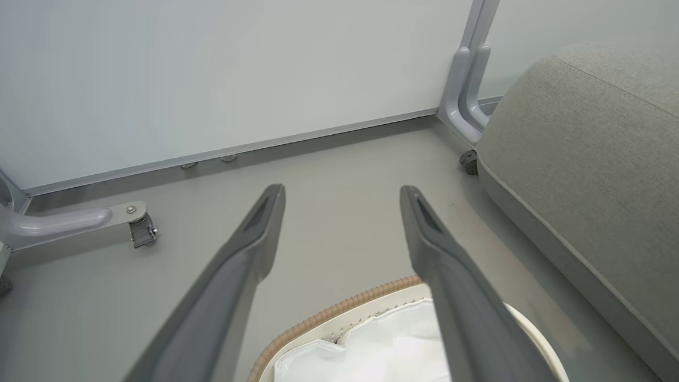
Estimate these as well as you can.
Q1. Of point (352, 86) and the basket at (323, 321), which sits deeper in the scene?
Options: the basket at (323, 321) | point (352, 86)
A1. point (352, 86)

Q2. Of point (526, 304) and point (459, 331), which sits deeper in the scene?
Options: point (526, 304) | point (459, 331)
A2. point (526, 304)

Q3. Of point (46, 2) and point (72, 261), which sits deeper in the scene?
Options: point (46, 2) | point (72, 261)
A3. point (72, 261)

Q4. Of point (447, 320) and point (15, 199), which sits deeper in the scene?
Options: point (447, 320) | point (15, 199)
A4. point (15, 199)

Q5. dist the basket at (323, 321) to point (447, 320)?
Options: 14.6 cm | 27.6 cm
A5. 27.6 cm

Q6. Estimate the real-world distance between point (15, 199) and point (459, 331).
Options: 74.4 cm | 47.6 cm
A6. 74.4 cm

